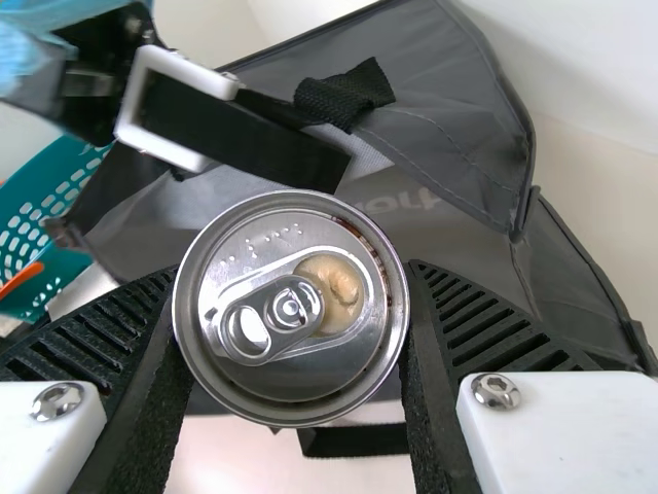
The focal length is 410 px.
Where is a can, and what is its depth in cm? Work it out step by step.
Pixel: (291, 303)
Edge pixels: (186, 361), (396, 256)
Span in the image = √((396 − 186)² + (361 − 256)²) = 235 px
Actual span ≈ 5.3 cm
Distance from the camera = focal length × actual span / span in the image = 410 × 5.3 / 235 = 9.2 cm
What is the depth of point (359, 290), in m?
0.093
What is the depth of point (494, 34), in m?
0.421
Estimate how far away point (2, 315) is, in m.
0.541
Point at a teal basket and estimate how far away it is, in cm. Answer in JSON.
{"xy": [42, 190], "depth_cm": 68.0}
